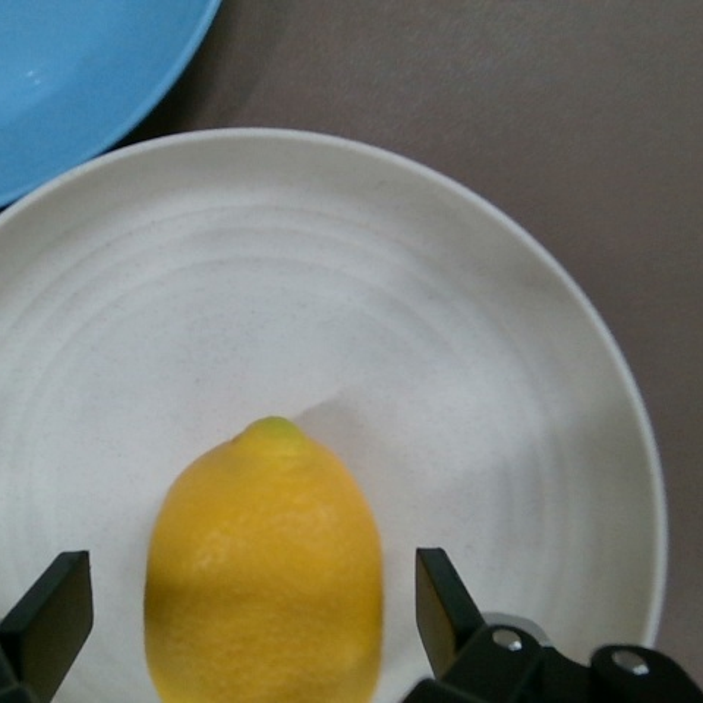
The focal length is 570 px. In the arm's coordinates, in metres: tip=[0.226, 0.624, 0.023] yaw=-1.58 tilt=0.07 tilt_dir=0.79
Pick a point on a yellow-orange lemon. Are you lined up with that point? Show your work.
Yellow-orange lemon: pixel (265, 564)
Spot straight below the gripper: (253, 560)
Error right in the image ≈ 0.007 m
Error up in the image ≈ 0.015 m
Image right, in the arm's axes = (cos(yaw), sin(yaw)) = (cos(-1.58), sin(-1.58)) = (-0.009, -1.000)
Image up, in the arm's axes = (-sin(yaw), cos(yaw)) = (1.000, -0.009)
Move = error right × image right + error up × image up = 0.007 × (-0.009, -1.000) + 0.015 × (1.000, -0.009) = (0.015, -0.007) m
Goal = tip + move = (0.226, 0.624) + (0.015, -0.007) = (0.241, 0.617) m
Length of the move = √(0.015² + (-0.007)²) = 0.017 m
Lined up (within 0.02 m)? 0.017 < 0.02, so yes
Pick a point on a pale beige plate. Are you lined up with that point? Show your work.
Pale beige plate: pixel (478, 366)
Spot straight below the gripper: (253, 560)
Error right in the image ≈ 0.067 m
Error up in the image ≈ 0.055 m
Image right, in the arm's axes = (cos(yaw), sin(yaw)) = (cos(-1.58), sin(-1.58)) = (-0.009, -1.000)
Image up, in the arm's axes = (-sin(yaw), cos(yaw)) = (1.000, -0.009)
Move = error right × image right + error up × image up = 0.067 × (-0.009, -1.000) + 0.055 × (1.000, -0.009) = (0.054, -0.067) m
Goal = tip + move = (0.226, 0.624) + (0.054, -0.067) = (0.280, 0.557) m
Length of the move = √(0.054² + (-0.067)²) = 0.086 m
Lined up (within 0.02 m)? 0.086 ≥ 0.02, so no
